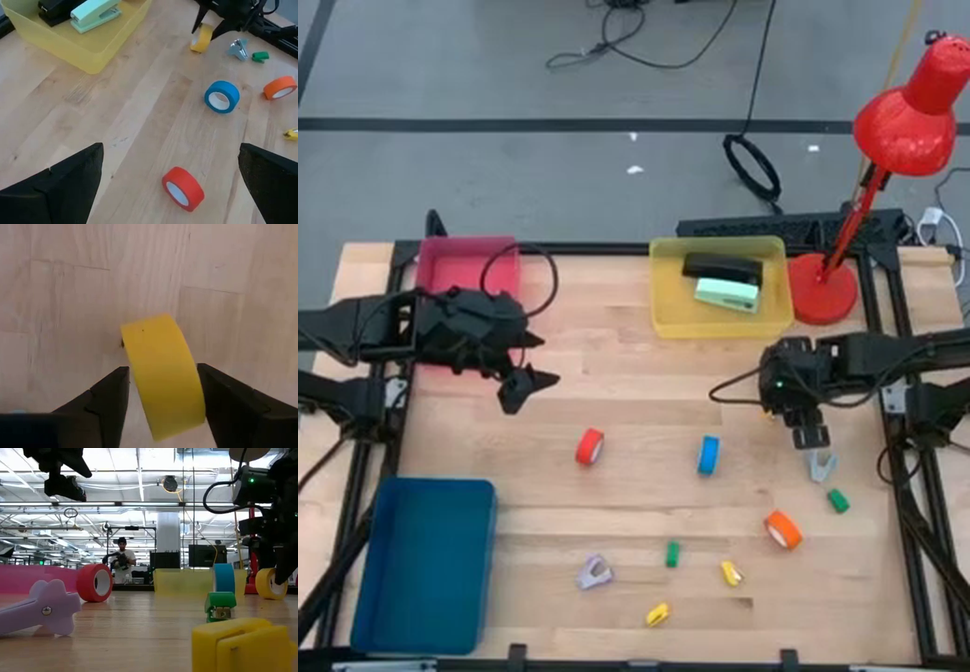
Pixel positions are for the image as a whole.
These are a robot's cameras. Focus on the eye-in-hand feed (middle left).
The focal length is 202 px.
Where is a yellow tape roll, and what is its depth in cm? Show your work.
Location: (164, 374)
Edges: (135, 384), (195, 365)
Apparent span = √((195 - 135)² + (384 - 365)²) = 63 px
Real span ≈ 2.6 cm
Depth = focal length × real span / apparent span = 202 × 2.6 / 63 = 8.3 cm
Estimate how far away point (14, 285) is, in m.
0.118
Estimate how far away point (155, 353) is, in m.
0.083
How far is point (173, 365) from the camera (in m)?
0.082
